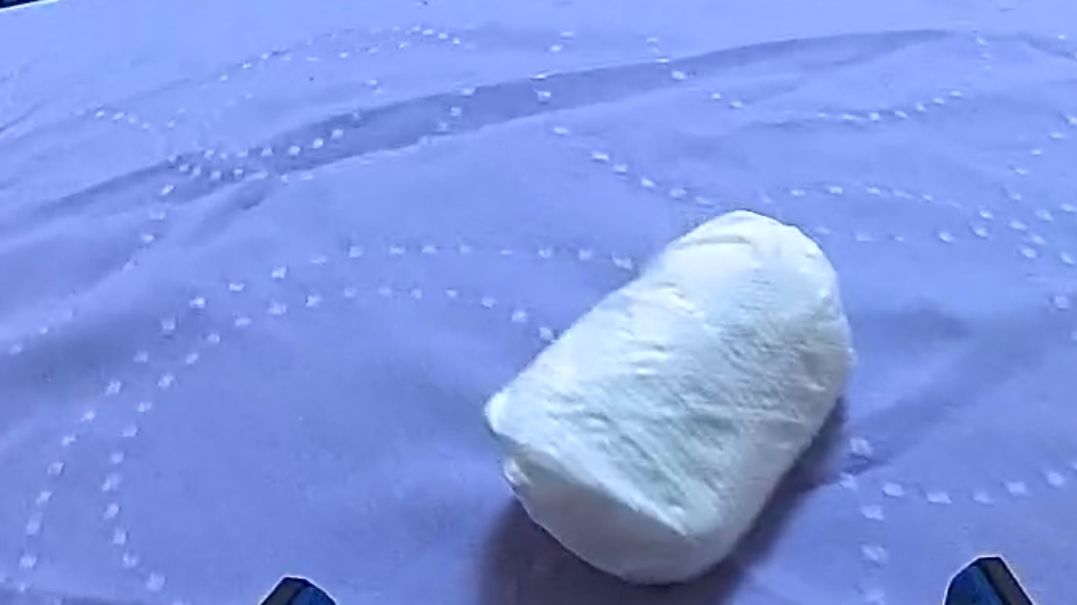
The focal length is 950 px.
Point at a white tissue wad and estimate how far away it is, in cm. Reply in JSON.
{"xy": [654, 426], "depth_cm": 13.4}
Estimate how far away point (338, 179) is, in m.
0.233
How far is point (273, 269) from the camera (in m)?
0.209
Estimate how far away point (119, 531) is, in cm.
15.9
